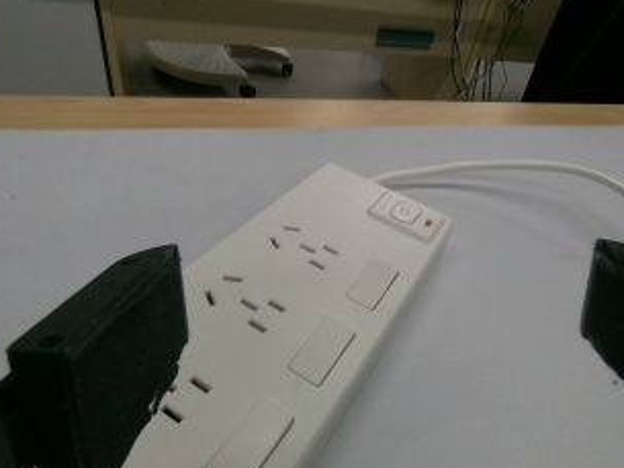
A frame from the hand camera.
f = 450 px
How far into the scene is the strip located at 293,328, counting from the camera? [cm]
17.6

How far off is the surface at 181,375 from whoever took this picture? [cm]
15.5

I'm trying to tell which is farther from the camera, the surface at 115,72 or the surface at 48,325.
surface at 115,72

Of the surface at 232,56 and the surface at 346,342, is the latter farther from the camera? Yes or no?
No

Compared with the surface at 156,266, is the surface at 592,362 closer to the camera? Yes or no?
No

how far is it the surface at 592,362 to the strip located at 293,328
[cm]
15.5

